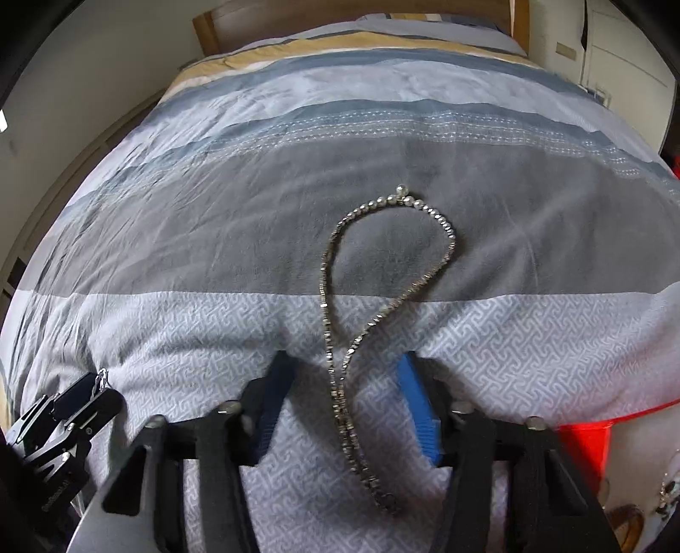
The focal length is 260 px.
Taking depth into account, the point at x=167, y=352 and the point at x=168, y=206 are 15.3 cm apart.
Of the point at x=458, y=107 and the point at x=167, y=352, the camera is farther from the point at x=458, y=107.
Ranking the point at x=477, y=334 and the point at x=484, y=132 by depth, the farther comes out as the point at x=484, y=132.
From the viewpoint of this photo, the point at x=168, y=206 is 19.5 cm away.
distance from the point at x=458, y=107 to the point at x=276, y=183 is roughly 22.8 cm
Ranking the point at x=454, y=278 and the point at x=276, y=183 by depth, the farther comes out as the point at x=276, y=183.
